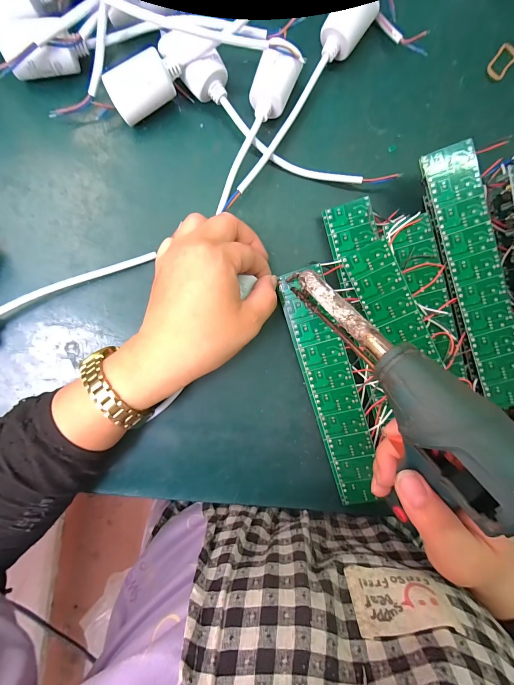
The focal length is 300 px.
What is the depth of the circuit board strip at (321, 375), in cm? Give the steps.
Opposite edges: (287, 273), (359, 505)
True span: about 20.0 cm
Span in pixels = sqrt((359 - 287)^2 + (505 - 273)^2) = 243 px
Depth = focal length * true span / span in pixels = 300 * 20.0 / 243 = 24.7 cm
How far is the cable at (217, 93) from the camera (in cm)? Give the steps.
Opposite edges: (160, 32), (383, 182)
True span: about 20.6 cm
Span in pixels = sqrt((383 - 160)^2 + (182 - 32)^2) = 269 px
Depth = focal length * true span / span in pixels = 300 * 20.6 / 269 = 23.0 cm
